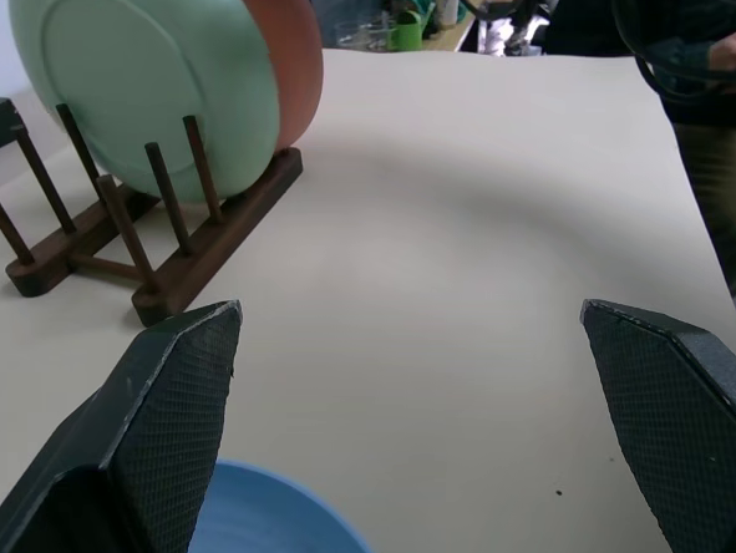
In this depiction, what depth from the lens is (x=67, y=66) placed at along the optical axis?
303mm

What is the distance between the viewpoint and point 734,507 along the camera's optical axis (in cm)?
6.1

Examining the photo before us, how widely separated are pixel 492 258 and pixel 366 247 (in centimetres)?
8.6

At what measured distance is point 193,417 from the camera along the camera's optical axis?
76 mm

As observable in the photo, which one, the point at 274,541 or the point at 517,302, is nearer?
the point at 274,541

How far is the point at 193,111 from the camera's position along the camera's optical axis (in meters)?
0.296

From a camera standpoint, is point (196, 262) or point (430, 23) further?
point (430, 23)

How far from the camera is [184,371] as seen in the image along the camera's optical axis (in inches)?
2.94

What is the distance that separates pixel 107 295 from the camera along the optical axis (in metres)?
0.322

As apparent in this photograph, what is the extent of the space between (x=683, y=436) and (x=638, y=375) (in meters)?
0.014

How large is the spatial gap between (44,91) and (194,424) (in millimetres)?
344

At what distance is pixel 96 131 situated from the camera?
1.083 ft

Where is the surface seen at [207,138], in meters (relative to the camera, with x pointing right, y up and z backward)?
(-0.100, 0.086, -0.307)

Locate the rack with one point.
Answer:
[156,241]

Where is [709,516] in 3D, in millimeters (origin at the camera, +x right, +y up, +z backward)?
(45, -32, -65)

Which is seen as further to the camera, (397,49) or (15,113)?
(397,49)

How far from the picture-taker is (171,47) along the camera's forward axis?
271 millimetres

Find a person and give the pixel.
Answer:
(715,86)

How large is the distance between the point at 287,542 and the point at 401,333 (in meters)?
0.130
